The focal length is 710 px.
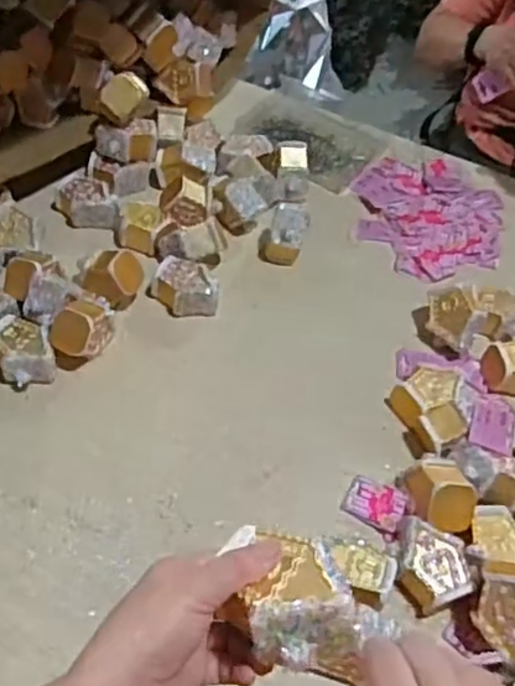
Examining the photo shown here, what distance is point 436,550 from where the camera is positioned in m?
0.71

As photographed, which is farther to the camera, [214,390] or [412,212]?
[412,212]

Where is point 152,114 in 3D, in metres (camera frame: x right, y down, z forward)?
(-0.159, -0.344, 1.061)

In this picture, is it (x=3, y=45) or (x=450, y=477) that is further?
(x=3, y=45)

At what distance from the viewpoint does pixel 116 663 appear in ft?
1.18

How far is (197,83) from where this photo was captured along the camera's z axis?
1090 millimetres

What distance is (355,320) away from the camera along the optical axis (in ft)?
3.17

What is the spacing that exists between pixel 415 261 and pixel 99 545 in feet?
1.92

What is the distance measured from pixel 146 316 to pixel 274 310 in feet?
0.57

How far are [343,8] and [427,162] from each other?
1.64 meters

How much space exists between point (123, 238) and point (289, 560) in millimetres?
661

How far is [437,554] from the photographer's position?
27.97 inches

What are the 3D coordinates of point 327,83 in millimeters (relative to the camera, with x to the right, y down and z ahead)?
(214, -809, 2239)

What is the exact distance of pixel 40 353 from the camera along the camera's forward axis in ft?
2.61

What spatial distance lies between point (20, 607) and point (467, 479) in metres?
0.46

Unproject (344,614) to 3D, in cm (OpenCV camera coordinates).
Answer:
(4.5, 14.2, 38.3)

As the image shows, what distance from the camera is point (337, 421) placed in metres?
0.87

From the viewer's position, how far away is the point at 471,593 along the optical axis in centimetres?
69.1

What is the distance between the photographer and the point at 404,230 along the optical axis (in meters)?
1.06

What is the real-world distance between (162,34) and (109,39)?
0.07 metres

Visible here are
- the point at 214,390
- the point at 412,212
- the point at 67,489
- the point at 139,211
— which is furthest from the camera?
the point at 412,212

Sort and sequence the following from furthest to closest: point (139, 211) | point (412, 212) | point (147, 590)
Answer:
1. point (412, 212)
2. point (139, 211)
3. point (147, 590)

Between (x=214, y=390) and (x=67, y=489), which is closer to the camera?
(x=67, y=489)
